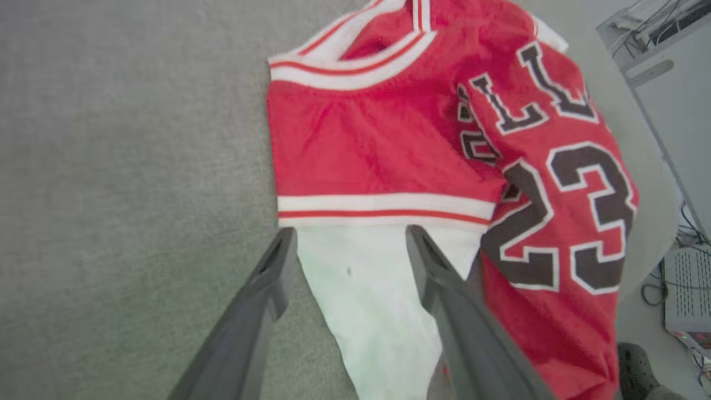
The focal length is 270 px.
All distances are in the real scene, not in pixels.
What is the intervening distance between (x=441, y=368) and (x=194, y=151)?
0.611ft

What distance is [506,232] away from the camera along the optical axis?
0.17 m

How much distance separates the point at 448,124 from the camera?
193 millimetres

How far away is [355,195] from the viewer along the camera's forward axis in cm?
15.4

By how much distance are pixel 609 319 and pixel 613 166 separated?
0.09 m

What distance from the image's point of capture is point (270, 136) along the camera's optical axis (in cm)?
14.9

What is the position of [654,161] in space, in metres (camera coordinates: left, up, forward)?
(-0.370, 0.040, 0.319)

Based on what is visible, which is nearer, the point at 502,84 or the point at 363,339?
the point at 363,339

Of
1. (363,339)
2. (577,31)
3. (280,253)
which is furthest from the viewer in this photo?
(577,31)

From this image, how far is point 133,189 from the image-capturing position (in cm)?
12.3

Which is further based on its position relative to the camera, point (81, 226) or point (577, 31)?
point (577, 31)

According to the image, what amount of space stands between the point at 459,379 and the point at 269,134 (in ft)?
0.44

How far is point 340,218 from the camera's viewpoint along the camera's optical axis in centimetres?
15.0

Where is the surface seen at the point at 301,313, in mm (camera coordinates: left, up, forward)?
(26, -60, 139)

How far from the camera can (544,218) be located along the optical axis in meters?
0.16

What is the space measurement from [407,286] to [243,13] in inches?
7.65

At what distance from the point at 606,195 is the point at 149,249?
0.793ft

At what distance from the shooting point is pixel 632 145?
0.30 m

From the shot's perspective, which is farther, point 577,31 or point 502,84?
point 577,31

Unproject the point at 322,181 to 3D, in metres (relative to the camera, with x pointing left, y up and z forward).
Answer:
(0.017, 0.007, 0.150)

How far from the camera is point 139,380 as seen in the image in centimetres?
11.1

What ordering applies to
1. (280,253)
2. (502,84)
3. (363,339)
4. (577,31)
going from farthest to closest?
(577,31)
(502,84)
(363,339)
(280,253)

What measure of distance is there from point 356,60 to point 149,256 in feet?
0.51
